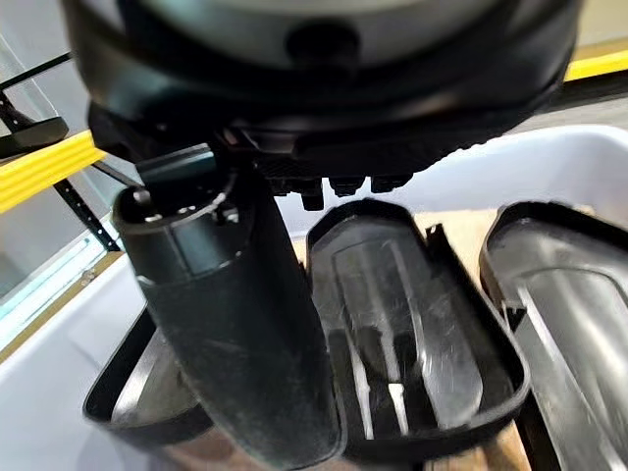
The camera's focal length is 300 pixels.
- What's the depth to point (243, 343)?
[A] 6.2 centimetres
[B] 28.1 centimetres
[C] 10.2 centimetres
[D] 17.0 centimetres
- A
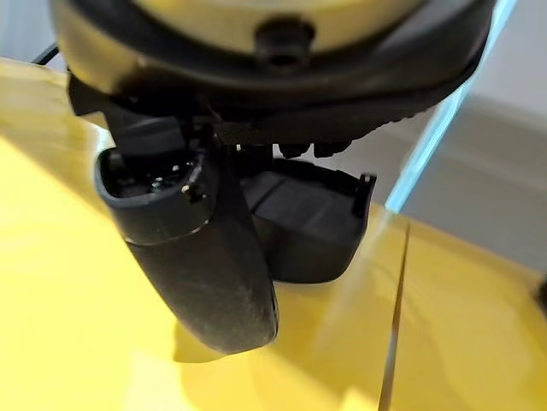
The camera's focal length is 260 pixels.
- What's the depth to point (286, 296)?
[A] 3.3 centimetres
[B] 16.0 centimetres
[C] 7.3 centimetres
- B
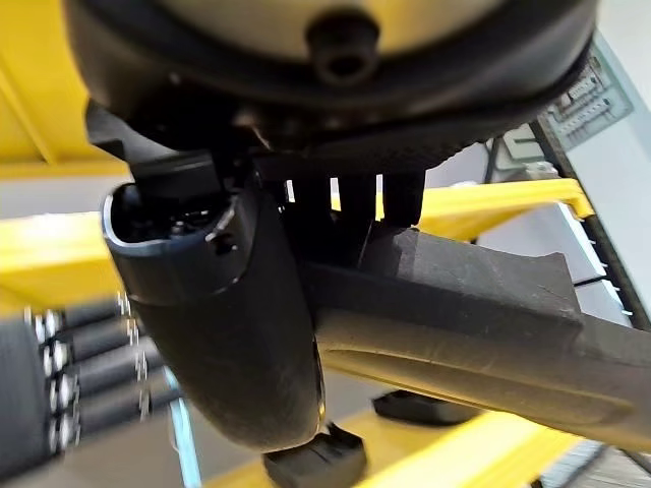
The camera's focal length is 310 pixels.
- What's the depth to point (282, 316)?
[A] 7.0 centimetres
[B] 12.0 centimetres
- A
